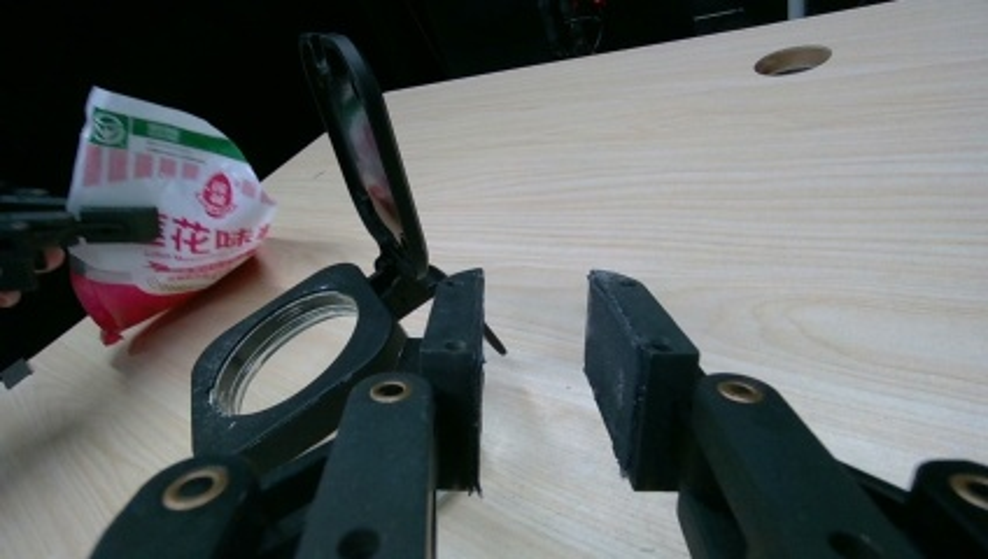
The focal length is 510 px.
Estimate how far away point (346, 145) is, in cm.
18.4
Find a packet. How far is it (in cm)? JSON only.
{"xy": [154, 159], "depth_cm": 31.5}
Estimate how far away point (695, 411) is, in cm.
7.0
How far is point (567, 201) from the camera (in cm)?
33.9
